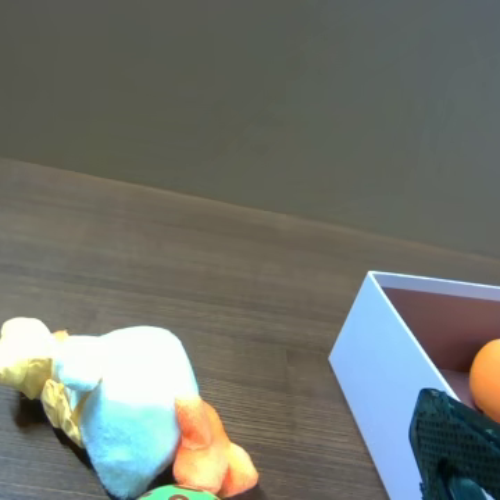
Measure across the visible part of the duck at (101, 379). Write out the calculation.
Physical span ≈ 8.4 cm
Edges: (54, 427), (154, 327)
Span in the image = √((154 - 54)² + (427 - 327)²) = 141 px
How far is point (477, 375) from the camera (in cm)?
35.2
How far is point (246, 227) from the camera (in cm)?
57.7
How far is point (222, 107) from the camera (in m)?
0.570
